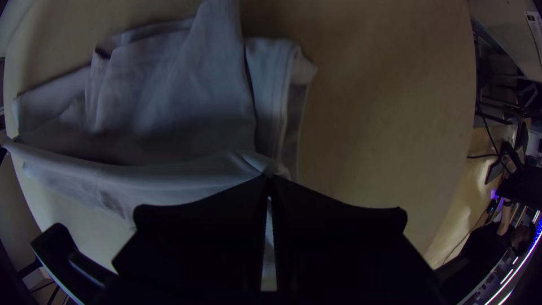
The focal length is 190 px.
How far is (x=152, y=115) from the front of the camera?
128mm

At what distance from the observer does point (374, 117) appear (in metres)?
0.159

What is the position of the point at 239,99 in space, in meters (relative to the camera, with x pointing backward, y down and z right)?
(-0.121, -0.019, -0.020)

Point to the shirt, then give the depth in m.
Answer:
[180,113], 0.127 m

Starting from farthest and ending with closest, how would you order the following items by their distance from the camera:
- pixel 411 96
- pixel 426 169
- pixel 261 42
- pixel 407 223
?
pixel 407 223
pixel 426 169
pixel 411 96
pixel 261 42

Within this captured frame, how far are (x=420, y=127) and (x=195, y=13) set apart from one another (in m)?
0.246

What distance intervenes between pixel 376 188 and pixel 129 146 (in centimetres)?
24.5

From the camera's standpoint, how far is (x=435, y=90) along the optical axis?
0.508 feet

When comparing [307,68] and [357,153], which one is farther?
[357,153]

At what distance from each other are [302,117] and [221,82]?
0.231ft

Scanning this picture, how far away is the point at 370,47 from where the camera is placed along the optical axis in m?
0.144

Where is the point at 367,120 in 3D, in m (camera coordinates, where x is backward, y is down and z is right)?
(-0.160, -0.008, 0.088)

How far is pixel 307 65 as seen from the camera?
13.7 cm

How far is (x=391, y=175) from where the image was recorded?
6.94 inches

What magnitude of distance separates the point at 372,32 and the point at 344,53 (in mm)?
39

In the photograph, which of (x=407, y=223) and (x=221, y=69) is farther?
(x=407, y=223)

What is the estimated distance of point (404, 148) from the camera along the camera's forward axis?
16.9 centimetres

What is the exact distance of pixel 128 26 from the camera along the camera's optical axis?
0.127 metres
